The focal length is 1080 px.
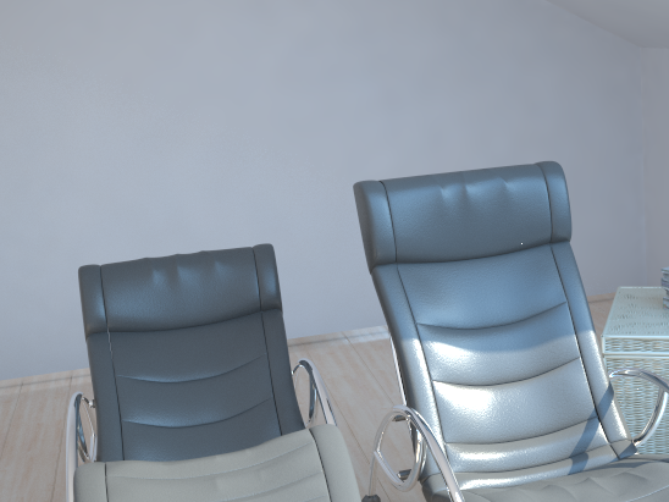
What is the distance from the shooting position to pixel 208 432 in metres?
3.77

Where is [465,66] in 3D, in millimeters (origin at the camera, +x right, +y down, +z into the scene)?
(737, -1038, 6031)

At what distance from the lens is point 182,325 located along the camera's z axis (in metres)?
4.12

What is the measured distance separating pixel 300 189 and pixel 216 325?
78.1 inches

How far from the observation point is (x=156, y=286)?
13.6 feet

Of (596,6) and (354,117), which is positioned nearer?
(596,6)

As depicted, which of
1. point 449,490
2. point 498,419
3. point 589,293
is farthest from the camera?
point 589,293

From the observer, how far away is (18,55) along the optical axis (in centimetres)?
561

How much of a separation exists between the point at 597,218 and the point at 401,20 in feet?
5.50

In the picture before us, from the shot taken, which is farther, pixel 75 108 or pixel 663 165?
pixel 663 165

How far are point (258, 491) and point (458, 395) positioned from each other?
94 cm

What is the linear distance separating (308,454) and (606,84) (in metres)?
4.05

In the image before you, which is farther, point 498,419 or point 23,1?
point 23,1

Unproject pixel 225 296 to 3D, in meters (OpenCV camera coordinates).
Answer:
(-0.41, 0.17, 4.16)

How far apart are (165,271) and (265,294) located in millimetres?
385

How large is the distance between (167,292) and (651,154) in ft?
10.9

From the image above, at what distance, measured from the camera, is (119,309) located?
13.4ft

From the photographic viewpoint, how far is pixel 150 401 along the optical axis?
384 centimetres

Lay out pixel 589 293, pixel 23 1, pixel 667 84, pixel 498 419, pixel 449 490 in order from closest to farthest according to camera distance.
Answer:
pixel 449 490, pixel 498 419, pixel 23 1, pixel 667 84, pixel 589 293

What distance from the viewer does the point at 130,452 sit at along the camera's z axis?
12.1 ft

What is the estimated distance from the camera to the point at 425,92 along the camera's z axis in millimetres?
6019

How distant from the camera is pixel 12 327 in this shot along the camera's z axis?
5874mm

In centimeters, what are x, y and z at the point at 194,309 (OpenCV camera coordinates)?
(-52, 22, 414)
